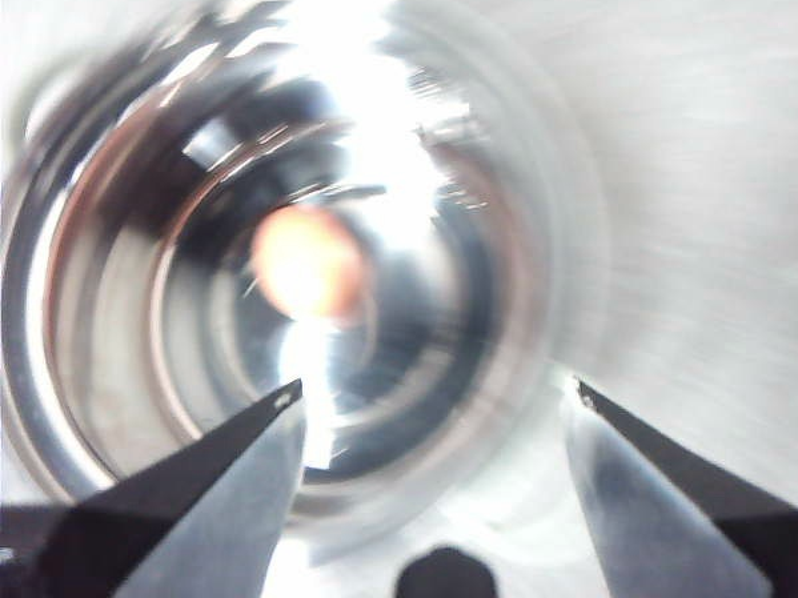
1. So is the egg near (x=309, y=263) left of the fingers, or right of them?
Left
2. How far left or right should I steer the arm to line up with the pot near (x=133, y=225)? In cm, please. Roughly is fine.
14 cm left
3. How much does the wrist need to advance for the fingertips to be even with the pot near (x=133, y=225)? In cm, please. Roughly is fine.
16 cm
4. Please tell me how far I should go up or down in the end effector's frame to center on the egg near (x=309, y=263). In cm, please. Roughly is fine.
2 cm down
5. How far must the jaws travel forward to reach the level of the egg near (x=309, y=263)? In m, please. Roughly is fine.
0.14 m
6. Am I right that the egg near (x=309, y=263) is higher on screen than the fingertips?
Yes
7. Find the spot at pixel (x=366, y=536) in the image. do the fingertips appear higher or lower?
Higher
